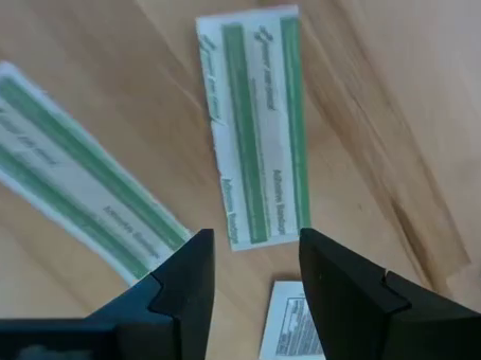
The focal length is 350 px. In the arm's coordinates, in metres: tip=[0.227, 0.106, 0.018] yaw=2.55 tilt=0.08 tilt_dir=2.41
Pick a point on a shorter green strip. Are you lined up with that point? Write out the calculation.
Shorter green strip: at (289, 21)
Going straight down, the gripper lands at: (252, 206)
Error right in the image: about 0.011 m
Error up in the image: about 0.066 m
Image right, in the arm's axes = (cos(yaw), sin(yaw)) = (cos(2.55), sin(2.55)) = (-0.830, 0.558)
Image up, in the arm's axes = (-sin(yaw), cos(yaw)) = (-0.558, -0.830)
Move = error right * image right + error up * image up = 0.011 * (-0.830, 0.558) + 0.066 * (-0.558, -0.830) = (-0.046, -0.049) m
Target = tip + move = (0.227, 0.106) + (-0.046, -0.049) = (0.181, 0.057) m
Length of the move = sqrt((-0.046)^2 + (-0.049)^2) = 0.067 m
Lined up (within 0.02 m)? 0.067 >= 0.02, so no
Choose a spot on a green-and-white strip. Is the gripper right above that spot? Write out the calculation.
Green-and-white strip: at (249, 43)
Going straight down, the gripper lands at: (252, 206)
Error right in the image: about -0.003 m
Error up in the image: about 0.060 m
Image right, in the arm's axes = (cos(yaw), sin(yaw)) = (cos(2.55), sin(2.55)) = (-0.830, 0.558)
Image up, in the arm's axes = (-sin(yaw), cos(yaw)) = (-0.558, -0.830)
Move = error right * image right + error up * image up = -0.003 * (-0.830, 0.558) + 0.060 * (-0.558, -0.830) = (-0.031, -0.051) m
Target = tip + move = (0.227, 0.106) + (-0.031, -0.051) = (0.196, 0.055) m
Length of the move = sqrt((-0.031)^2 + (-0.051)^2) = 0.060 m
Lined up (within 0.02 m)? 0.060 >= 0.02, so no
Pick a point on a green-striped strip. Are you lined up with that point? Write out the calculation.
Green-striped strip: at (232, 31)
Going straight down, the gripper lands at: (252, 206)
Error right in the image: about -0.009 m
Error up in the image: about 0.063 m
Image right, in the arm's axes = (cos(yaw), sin(yaw)) = (cos(2.55), sin(2.55)) = (-0.830, 0.558)
Image up, in the arm's axes = (-sin(yaw), cos(yaw)) = (-0.558, -0.830)
Move = error right * image right + error up * image up = -0.009 * (-0.830, 0.558) + 0.063 * (-0.558, -0.830) = (-0.028, -0.057) m
Target = tip + move = (0.227, 0.106) + (-0.028, -0.057) = (0.199, 0.049) m
Length of the move = sqrt((-0.028)^2 + (-0.057)^2) = 0.064 m
Lined up (within 0.02 m)? 0.064 >= 0.02, so no
